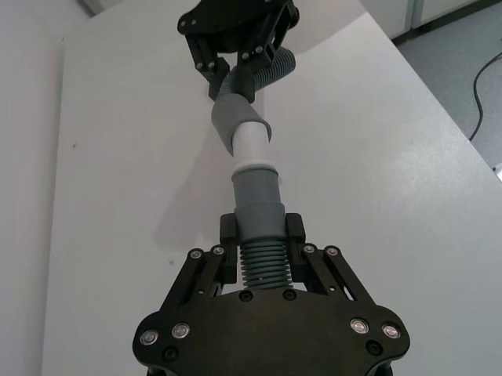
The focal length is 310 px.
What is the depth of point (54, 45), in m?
0.634
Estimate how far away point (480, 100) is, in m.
1.139
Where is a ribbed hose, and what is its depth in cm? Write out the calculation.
Position in the image: (263, 258)
Edges: (242, 267), (287, 263)
Apparent span = sqrt((287 - 242)^2 + (267 - 263)^2) = 45 px
Physical span ≈ 2.4 cm
Depth = focal length * physical span / apparent span = 310 * 2.4 / 45 = 16.5 cm
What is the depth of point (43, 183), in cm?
45.6
